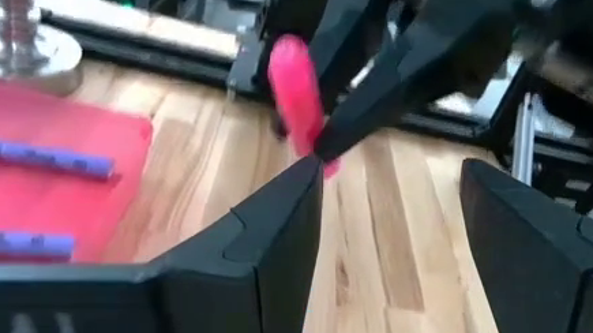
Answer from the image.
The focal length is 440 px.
Question: How far must the arm move sideways so the gripper is aligned with the purple marker near column 17, row 153? [cm] Answer in JSON. Count left as positive.
Answer: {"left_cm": 32.6}

Question: How far away along the pointing direction is the purple marker near column 17, row 153 from the gripper fingertips? [cm] Answer in JSON.
Answer: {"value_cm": 26.4}

